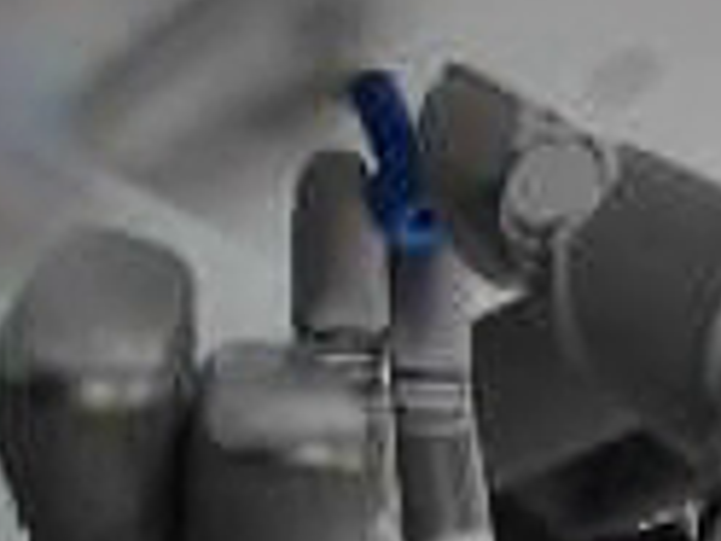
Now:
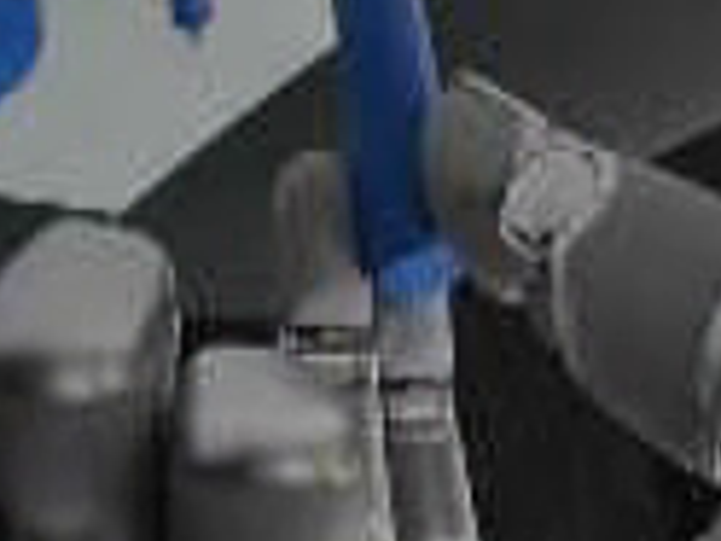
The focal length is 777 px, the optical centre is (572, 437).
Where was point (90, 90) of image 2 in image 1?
out of view
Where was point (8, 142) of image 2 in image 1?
out of view
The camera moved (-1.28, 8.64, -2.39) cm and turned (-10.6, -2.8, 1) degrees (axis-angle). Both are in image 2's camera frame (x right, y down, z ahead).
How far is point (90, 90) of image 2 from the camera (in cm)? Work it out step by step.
Same point in image 1: out of view, so can't triangulate
Depth by eye ≈ 24.8 cm
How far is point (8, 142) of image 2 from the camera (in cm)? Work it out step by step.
Same point in image 1: out of view, so can't triangulate
Depth by eye ≈ 24.7 cm
